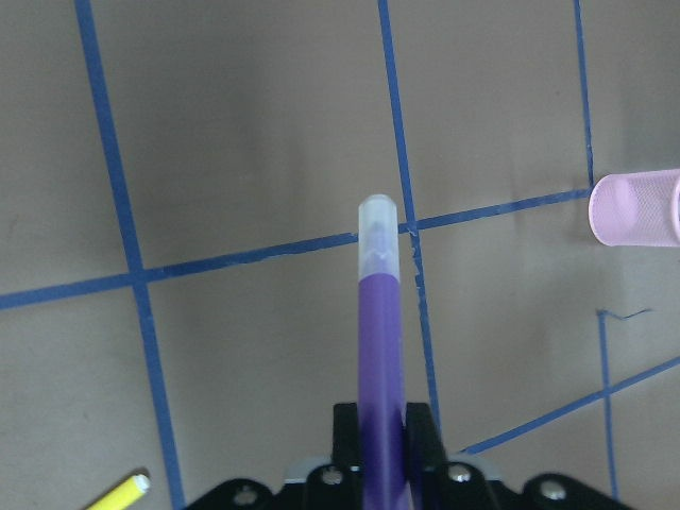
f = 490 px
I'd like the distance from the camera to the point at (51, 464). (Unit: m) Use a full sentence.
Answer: The distance between the lens and the point at (51, 464) is 0.367 m.
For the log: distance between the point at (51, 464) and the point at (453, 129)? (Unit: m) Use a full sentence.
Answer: As the crow flies, the point at (51, 464) to the point at (453, 129) is 0.446 m.
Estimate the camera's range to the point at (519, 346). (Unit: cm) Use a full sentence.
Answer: From the lens, the point at (519, 346) is about 57.5 cm away.
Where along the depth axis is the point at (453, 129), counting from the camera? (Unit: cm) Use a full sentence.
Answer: The point at (453, 129) lies at roughly 48.3 cm from the camera.
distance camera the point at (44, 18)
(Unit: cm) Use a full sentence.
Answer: From the viewpoint of this photo, the point at (44, 18) is 32.2 cm away.
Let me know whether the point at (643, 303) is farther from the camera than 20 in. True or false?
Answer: true
